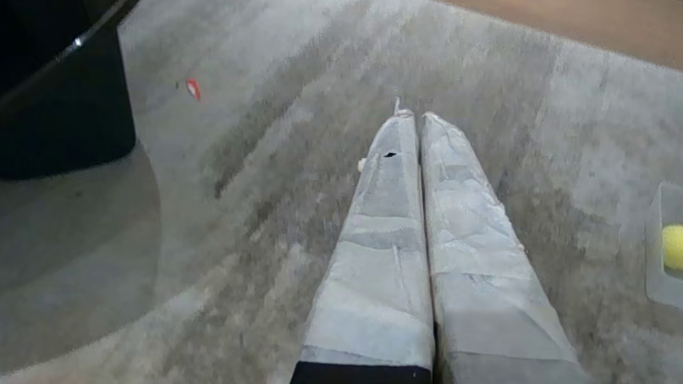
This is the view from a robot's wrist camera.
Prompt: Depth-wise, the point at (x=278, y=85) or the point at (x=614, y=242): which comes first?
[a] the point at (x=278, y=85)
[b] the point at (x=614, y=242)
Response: b

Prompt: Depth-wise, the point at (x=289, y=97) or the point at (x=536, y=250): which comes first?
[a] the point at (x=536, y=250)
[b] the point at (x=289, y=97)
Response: a

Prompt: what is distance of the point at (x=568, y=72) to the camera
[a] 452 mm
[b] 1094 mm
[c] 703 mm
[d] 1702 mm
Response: b

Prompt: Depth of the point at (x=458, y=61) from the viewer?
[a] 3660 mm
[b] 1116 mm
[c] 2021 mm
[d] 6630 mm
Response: b

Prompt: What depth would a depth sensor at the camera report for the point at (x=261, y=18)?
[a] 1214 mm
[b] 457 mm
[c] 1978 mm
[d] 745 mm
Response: a

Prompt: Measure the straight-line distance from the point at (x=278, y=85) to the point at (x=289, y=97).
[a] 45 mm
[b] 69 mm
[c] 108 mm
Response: a

